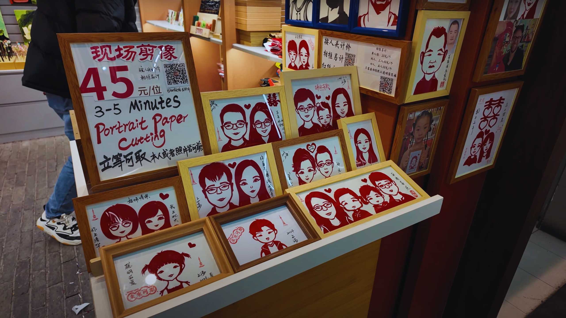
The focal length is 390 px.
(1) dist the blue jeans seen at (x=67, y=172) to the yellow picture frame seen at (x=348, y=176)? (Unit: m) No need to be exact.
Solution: 1.7 m
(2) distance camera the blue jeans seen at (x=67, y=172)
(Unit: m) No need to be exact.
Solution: 2.2 m
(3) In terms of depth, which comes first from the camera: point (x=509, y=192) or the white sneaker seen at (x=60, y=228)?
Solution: point (x=509, y=192)
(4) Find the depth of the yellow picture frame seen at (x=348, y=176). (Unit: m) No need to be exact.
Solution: 1.2 m
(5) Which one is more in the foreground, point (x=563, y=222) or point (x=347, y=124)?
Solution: point (x=347, y=124)
